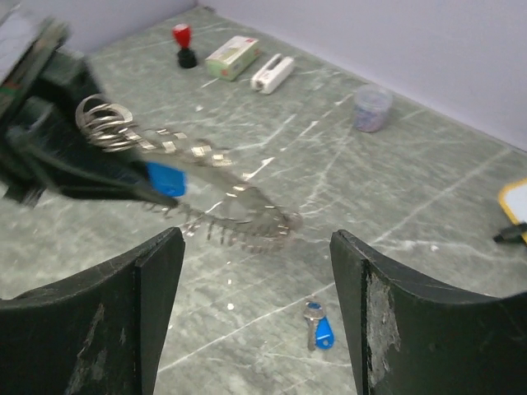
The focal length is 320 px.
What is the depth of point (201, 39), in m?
0.735
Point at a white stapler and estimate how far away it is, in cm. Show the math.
Position in the image: (278, 67)
Edges: (264, 65), (281, 82)
Apparent size = √((281 - 264)² + (82 - 65)²) = 24 px
Real size ≈ 4.5 cm
Distance from the camera = focal length · real size / apparent size = 320 · 4.5 / 24 = 60.0 cm
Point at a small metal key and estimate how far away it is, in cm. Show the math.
Position in the image: (314, 312)
Edges: (314, 301), (314, 349)
Apparent size = 349 - 301 = 48 px
Real size ≈ 5.0 cm
Distance from the camera = focal length · real size / apparent size = 320 · 5.0 / 48 = 33.3 cm
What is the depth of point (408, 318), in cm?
6.8
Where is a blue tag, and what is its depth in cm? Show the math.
Position in the image: (167, 180)
Edges: (149, 176), (186, 186)
Apparent size = √((186 - 149)² + (186 - 176)²) = 38 px
Real size ≈ 2.7 cm
Distance from the camera = focal length · real size / apparent size = 320 · 2.7 / 38 = 22.7 cm
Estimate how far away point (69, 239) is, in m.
0.420
